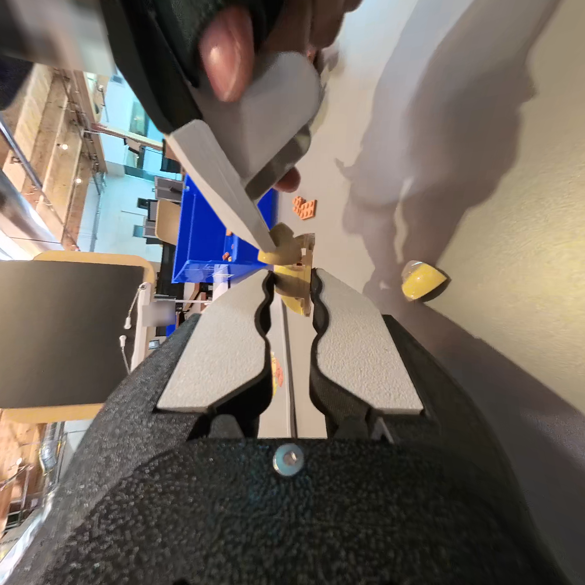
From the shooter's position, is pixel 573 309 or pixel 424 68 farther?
pixel 424 68

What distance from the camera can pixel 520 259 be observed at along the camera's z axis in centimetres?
9.9

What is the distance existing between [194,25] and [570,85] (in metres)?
0.13

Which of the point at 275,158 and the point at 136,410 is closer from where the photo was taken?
the point at 136,410

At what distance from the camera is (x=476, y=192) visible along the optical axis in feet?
0.38

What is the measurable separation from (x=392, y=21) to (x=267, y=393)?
0.825 ft

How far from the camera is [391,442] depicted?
56 millimetres

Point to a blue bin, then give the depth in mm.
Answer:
(202,240), 548 mm

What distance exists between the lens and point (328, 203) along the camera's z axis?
0.728 feet

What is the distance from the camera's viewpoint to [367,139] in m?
0.18

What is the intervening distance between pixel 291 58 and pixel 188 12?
34 millimetres

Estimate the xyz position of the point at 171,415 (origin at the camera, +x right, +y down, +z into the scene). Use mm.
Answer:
(-30, 30, 61)

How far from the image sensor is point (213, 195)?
0.10 meters

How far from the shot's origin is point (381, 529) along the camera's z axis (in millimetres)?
41

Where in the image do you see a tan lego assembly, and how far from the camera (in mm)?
(297,291), 128 mm

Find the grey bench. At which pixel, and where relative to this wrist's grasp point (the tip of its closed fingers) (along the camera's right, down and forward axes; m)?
[506, 158], offset (0.093, -0.047, -0.037)

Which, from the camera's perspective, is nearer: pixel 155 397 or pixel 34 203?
pixel 155 397

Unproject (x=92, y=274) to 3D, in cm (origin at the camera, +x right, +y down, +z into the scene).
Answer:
(-42.5, -3.7, 52.2)

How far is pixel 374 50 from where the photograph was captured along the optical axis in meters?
0.18

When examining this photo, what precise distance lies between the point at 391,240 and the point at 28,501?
7.72 meters
